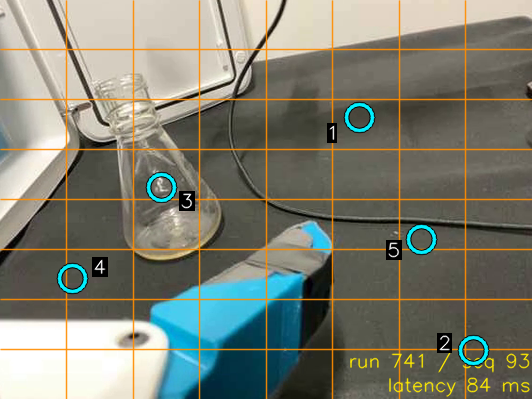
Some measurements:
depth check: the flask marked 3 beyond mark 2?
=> Yes.
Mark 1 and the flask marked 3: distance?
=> 0.273 m.
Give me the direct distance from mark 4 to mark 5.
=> 0.262 m.
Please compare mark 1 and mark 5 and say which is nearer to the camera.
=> Mark 5.
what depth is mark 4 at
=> 0.330 m.
